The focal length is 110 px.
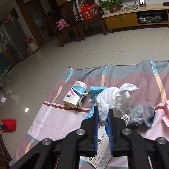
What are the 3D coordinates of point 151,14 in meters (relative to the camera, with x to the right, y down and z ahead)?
(1.121, -1.241, 1.453)

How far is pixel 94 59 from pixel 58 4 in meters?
2.189

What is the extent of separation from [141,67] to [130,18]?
71.90 inches

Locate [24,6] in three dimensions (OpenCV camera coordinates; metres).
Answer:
(-2.517, -2.940, 3.220)

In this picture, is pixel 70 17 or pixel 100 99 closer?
pixel 100 99

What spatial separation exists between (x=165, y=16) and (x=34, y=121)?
227.9 centimetres

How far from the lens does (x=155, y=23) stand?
4.974 ft

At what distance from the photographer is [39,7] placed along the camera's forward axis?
12.824 ft

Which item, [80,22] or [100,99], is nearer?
[100,99]

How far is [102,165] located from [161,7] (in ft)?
7.216

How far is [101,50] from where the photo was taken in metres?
1.696

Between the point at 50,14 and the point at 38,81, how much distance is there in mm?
3757

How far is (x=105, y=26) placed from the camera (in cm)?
203.6

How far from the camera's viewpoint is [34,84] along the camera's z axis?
6.192 feet

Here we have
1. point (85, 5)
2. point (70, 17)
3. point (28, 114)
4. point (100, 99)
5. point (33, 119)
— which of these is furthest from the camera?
point (70, 17)

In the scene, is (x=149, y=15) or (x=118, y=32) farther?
(x=118, y=32)

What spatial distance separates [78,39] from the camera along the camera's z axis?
2.395 metres

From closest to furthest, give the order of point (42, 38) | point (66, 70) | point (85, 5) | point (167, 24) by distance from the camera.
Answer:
point (66, 70)
point (167, 24)
point (85, 5)
point (42, 38)

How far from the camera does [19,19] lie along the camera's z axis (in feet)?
11.297

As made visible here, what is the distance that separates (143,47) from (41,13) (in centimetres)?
470.8

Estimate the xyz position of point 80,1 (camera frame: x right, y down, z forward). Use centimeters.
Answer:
(-19.5, -195.4, 217.6)

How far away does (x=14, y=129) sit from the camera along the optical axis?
4.108 ft

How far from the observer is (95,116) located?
0.104 m
